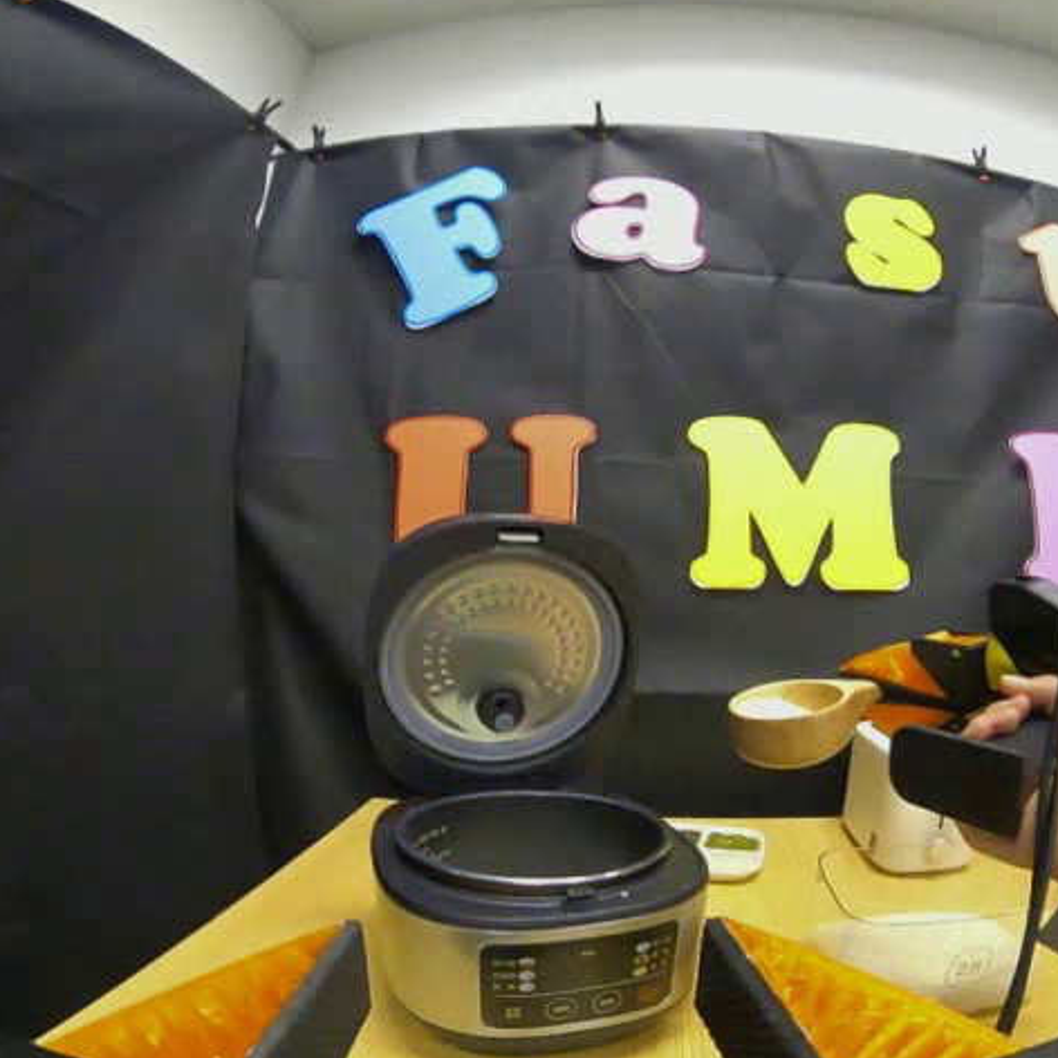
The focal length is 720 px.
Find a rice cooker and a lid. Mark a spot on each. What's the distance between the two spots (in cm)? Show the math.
Rice cooker: at (581, 852), depth ≈ 53.9 cm
Lid: at (503, 662), depth ≈ 58.3 cm
Difference in the image plane ≈ 18.1 cm
Depth difference = 58.3 − 53.9 = 4.4 cm
Straight-line distance = √(difference in the image plane² + depth difference²) = √(18.1² + 4.4²) = 18.6 cm
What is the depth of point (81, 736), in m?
0.784
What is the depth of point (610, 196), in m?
1.021
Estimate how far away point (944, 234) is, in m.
0.946
